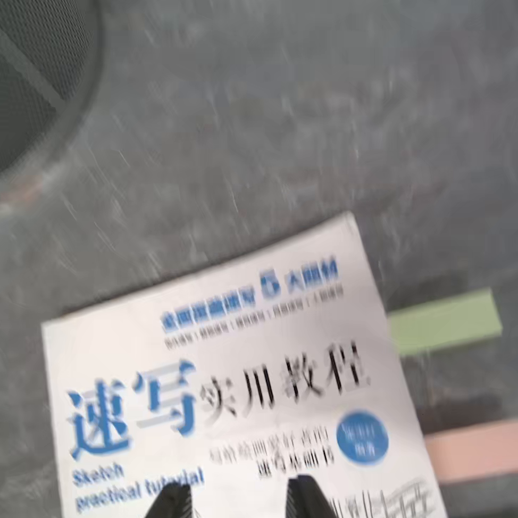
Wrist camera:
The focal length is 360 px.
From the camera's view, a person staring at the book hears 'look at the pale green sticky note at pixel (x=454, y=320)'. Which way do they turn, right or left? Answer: right
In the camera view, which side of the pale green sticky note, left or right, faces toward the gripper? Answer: left
